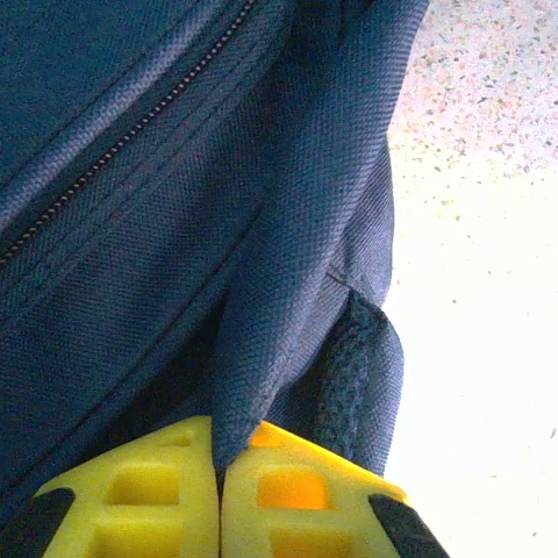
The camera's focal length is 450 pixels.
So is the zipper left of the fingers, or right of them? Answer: Left
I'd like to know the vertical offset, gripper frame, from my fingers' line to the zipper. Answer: Up 6.4 cm
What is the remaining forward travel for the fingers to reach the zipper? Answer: 4.3 cm
